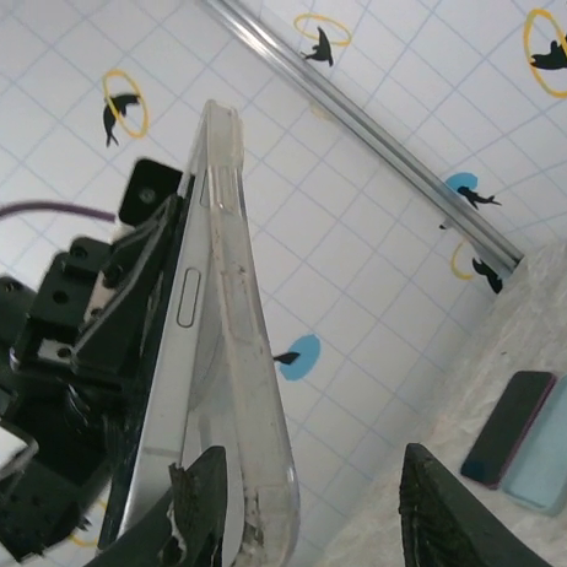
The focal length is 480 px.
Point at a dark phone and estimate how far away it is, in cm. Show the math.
Pixel: (525, 393)
Edge pixels: (476, 481), (537, 372)
Span in pixels = sqrt((537 - 476)^2 + (481 - 372)^2) = 125 px
Actual span: about 14.5 cm
Depth = focal length * actual span / span in pixels = 480 * 14.5 / 125 = 55.7 cm
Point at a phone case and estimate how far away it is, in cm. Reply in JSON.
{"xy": [541, 475], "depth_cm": 45.7}
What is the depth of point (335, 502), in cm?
77.4
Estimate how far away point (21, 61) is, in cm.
72.2
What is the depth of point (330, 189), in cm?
82.0
